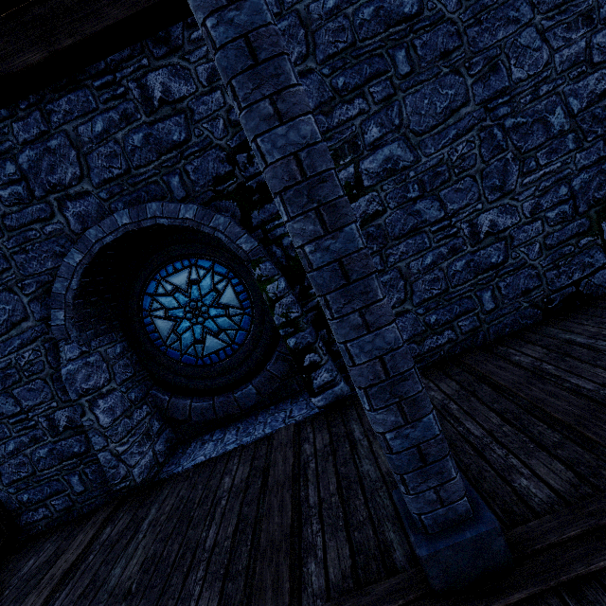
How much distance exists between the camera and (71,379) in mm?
4355

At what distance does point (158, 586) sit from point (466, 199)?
229 inches

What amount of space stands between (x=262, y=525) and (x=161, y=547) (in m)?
1.35

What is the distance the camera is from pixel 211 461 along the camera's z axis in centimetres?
476

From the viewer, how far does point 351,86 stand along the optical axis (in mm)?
4137

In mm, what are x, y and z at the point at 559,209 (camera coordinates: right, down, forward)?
(3718, -1354, 4398)

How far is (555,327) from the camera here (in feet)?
14.0

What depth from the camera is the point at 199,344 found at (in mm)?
5742

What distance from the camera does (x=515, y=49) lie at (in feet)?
13.5

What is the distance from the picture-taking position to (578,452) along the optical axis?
243 centimetres

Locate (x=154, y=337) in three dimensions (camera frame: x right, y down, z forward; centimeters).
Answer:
(-279, 65, 571)

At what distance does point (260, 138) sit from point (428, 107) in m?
3.73

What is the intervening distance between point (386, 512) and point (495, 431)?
1.34 meters

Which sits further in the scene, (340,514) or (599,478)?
(340,514)

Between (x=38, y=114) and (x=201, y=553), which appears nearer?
(x=201, y=553)

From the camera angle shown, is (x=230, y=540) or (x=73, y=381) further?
(x=73, y=381)

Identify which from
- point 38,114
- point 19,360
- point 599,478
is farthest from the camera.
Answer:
point 19,360

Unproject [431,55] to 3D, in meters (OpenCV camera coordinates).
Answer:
(1.74, -3.35, 4.10)

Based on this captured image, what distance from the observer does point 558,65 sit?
4145mm

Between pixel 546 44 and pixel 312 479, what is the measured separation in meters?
6.38

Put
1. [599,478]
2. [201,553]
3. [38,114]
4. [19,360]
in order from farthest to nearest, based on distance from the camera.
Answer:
1. [19,360]
2. [38,114]
3. [201,553]
4. [599,478]

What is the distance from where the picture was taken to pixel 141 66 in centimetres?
406

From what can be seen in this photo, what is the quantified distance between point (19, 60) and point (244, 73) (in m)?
3.61
